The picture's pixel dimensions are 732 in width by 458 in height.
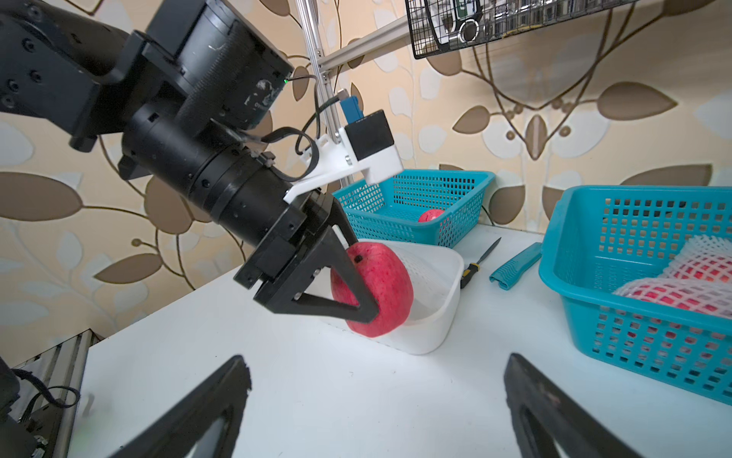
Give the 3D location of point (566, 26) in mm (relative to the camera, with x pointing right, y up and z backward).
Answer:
(296, 281, -389)

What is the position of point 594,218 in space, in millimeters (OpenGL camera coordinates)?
(341, 8, -393)

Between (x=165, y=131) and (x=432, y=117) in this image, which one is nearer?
(x=165, y=131)

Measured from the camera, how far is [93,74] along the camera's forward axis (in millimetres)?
138

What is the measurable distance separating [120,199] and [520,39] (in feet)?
2.777

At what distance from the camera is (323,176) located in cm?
17.1

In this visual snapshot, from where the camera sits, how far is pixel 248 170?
0.554 feet

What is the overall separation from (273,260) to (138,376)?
451 millimetres

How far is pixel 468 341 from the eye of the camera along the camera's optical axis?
330 mm

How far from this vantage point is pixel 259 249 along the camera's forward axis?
6.53 inches

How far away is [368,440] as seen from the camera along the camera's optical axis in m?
0.260

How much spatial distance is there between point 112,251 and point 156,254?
0.246ft

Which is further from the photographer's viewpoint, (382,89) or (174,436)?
(382,89)

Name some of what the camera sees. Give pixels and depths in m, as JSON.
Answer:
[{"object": "apple", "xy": [389, 285], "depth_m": 0.216}, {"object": "tub", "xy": [432, 324], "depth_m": 0.299}]

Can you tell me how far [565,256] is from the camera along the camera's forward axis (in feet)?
1.014

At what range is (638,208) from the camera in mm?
360

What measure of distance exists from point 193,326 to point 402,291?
0.478 metres

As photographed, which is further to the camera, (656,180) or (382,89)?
(382,89)
